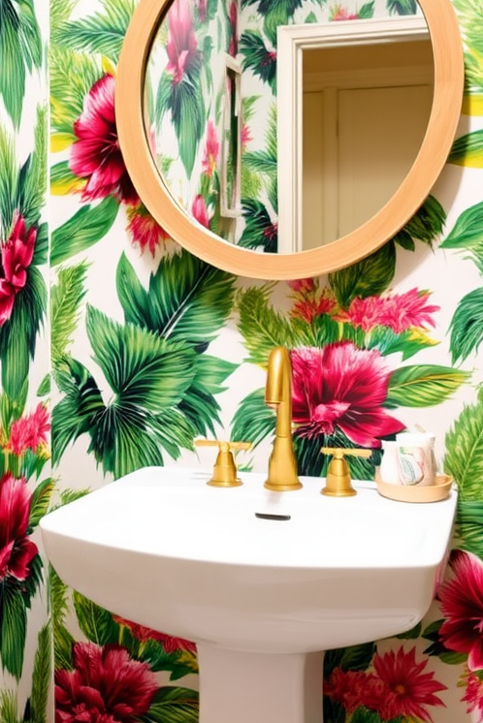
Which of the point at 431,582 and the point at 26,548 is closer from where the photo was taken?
the point at 431,582

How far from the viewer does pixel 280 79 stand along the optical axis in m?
1.66

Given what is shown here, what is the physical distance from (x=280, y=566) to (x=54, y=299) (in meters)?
0.86

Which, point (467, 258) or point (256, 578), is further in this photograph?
point (467, 258)

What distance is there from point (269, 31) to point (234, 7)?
8 cm

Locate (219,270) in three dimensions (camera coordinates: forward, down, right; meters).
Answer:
(1.74, -0.17, -0.04)

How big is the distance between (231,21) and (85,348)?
67cm

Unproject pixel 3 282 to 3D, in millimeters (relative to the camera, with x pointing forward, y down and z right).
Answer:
(1678, -142, -428)

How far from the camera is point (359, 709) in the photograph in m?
1.73

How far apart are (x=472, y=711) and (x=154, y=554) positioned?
0.74 meters

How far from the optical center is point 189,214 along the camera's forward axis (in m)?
1.71

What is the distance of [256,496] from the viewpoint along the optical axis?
1.64 m

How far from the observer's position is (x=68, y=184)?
183 centimetres

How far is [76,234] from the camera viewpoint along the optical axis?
1831 millimetres

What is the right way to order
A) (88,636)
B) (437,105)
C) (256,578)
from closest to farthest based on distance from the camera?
(256,578) → (437,105) → (88,636)

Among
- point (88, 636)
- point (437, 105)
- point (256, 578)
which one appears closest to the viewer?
point (256, 578)

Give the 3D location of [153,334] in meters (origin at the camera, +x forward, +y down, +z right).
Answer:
(1.79, -0.05, -0.17)

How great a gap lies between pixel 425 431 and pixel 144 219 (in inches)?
25.3

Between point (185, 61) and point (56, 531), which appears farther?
point (185, 61)

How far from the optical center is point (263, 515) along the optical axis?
1.55 metres

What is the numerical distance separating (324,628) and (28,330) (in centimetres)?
83

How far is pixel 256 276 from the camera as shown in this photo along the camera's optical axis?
1.68 meters

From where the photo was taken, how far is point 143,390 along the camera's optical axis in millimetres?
1808
